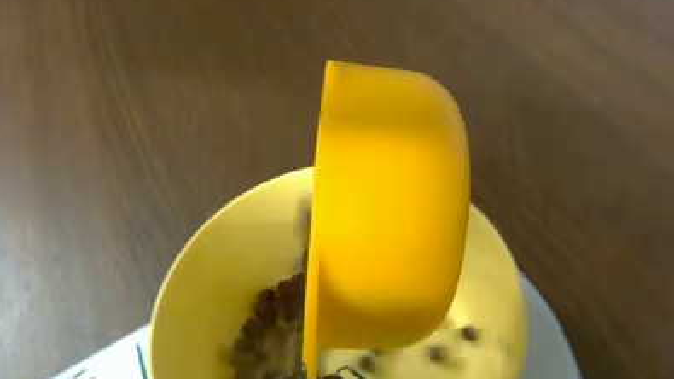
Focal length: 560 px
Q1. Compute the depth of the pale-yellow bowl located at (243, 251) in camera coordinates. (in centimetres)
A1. Its depth is about 21.7 centimetres.

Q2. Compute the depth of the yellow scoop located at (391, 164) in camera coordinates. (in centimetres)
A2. Its depth is about 9.8 centimetres.

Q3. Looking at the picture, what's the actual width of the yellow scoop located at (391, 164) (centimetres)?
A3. Around 2.8 centimetres, I'd say.

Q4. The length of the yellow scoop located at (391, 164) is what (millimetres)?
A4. Probably 54 millimetres.

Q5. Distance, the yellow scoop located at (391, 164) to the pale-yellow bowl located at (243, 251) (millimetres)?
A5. It comes to 129 millimetres.

